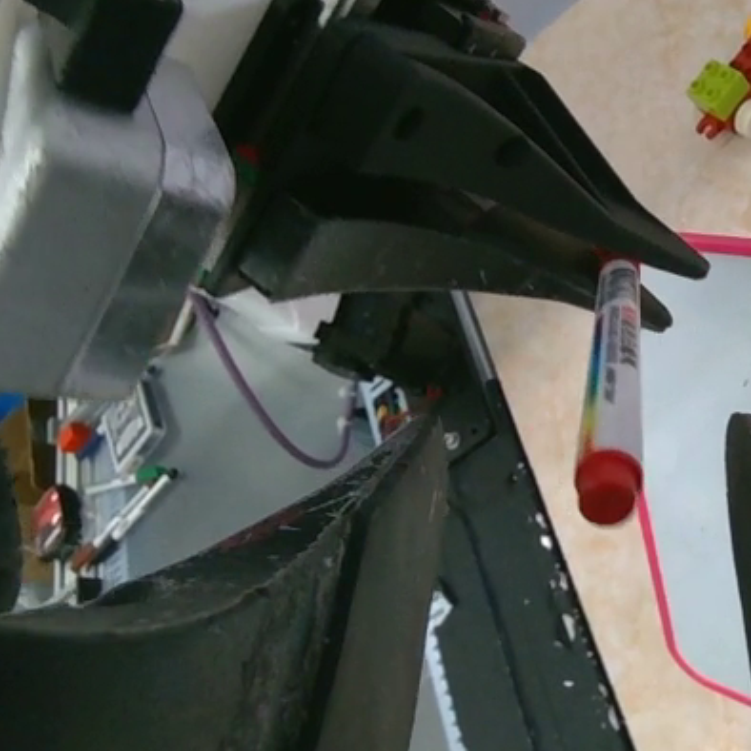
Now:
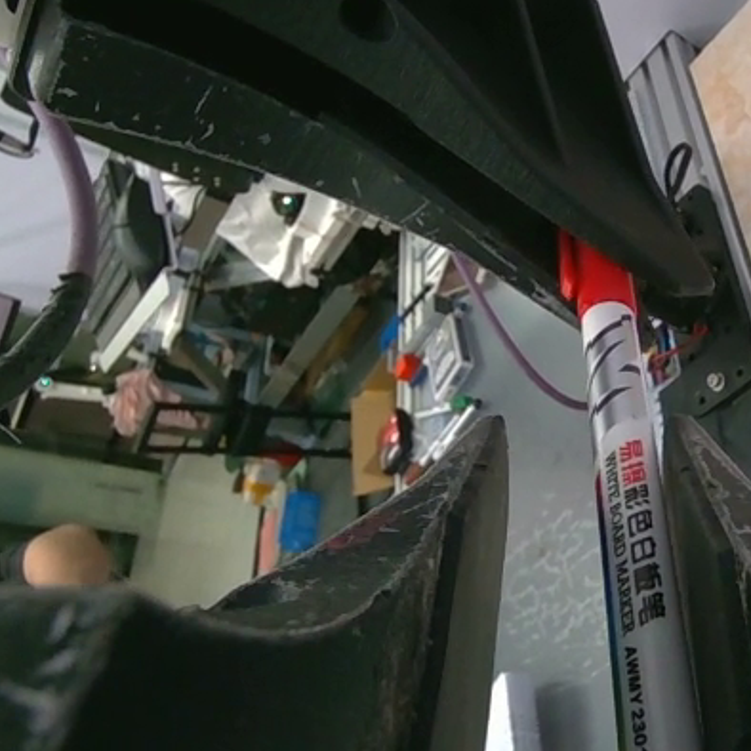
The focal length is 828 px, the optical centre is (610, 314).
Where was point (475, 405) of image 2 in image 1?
[169, 474]
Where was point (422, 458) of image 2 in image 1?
[96, 538]
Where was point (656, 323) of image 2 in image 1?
[387, 385]
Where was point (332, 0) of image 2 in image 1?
moved
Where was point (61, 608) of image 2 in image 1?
on the gripper
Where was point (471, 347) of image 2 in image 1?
[164, 413]
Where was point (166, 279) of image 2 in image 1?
out of view
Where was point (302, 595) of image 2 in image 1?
on the gripper
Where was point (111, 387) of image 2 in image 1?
out of view
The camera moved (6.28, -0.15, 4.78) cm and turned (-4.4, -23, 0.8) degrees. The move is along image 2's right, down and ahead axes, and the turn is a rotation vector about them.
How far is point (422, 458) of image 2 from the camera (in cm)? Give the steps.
Match in image 1: (96, 538)
Lens distortion: too large to triangulate
Depth by eye ≈ 96.9 cm
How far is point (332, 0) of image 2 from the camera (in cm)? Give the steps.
Match in image 1: it moved, so can't triangulate
Depth by eye ≈ 13.4 cm
